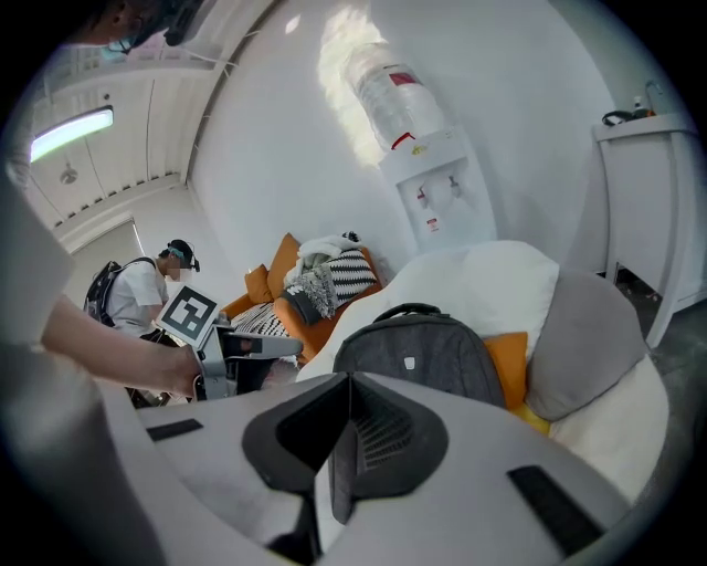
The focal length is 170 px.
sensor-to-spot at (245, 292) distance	93.1 in
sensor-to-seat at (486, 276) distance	13.2 in
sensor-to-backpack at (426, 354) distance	11.3 in
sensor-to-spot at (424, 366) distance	11.1 in
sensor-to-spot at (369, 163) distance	29.4 in
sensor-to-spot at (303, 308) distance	22.7 in
